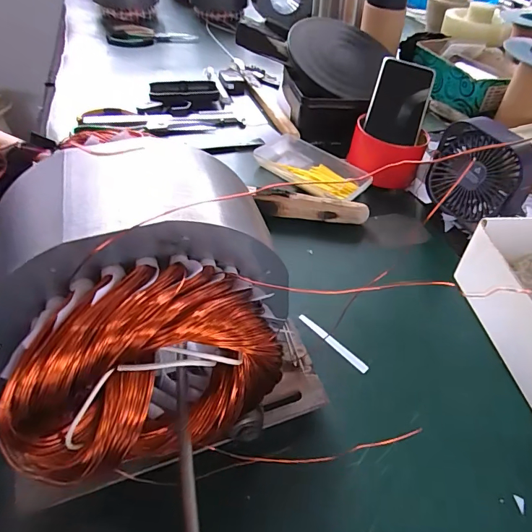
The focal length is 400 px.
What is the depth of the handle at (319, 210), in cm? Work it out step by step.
Opposite edges: (256, 202), (369, 213)
Actual span ≈ 13.7 cm
Span in pixels = √((369 − 256)² + (213 − 202)²) = 114 px
Distance from the camera = focal length × actual span / span in pixels = 400 × 13.7 / 114 = 48.1 cm
